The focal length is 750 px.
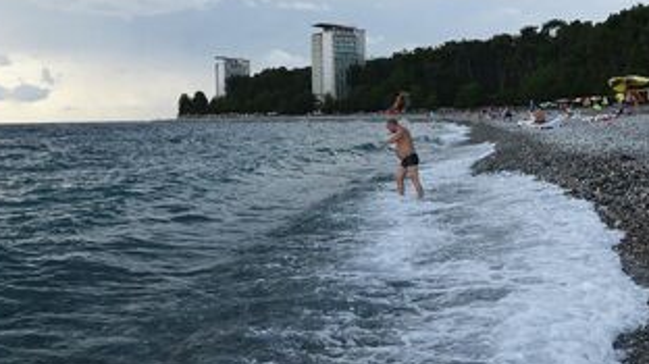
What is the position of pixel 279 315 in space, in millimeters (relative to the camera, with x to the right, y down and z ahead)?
(-521, 1596, 9171)

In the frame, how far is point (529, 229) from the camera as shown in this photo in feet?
42.4

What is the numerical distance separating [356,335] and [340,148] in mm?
46771

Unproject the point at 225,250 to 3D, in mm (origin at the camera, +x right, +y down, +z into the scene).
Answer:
(-1814, 1272, 14252)

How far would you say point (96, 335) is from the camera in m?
8.88

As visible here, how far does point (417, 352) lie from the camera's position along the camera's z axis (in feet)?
24.3

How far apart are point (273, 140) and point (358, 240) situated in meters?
65.1

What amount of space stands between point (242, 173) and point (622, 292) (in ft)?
84.1

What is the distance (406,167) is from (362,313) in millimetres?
11373

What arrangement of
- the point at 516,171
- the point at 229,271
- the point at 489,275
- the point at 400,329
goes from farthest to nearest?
1. the point at 516,171
2. the point at 229,271
3. the point at 489,275
4. the point at 400,329

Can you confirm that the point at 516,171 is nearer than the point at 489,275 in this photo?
No

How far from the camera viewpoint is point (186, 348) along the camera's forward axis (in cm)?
818

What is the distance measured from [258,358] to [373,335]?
49.7 inches

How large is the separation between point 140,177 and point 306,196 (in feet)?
34.9

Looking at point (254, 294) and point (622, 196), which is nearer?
point (254, 294)

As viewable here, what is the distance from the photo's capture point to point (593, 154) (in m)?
22.6

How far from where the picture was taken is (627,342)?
6.97m

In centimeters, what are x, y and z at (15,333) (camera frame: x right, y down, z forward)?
(-357, 176, 913)

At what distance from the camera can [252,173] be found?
33115mm

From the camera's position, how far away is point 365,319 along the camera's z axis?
873 centimetres

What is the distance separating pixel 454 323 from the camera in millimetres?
8213

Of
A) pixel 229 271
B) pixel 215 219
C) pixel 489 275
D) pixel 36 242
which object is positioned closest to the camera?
pixel 489 275

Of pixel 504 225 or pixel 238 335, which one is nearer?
pixel 238 335
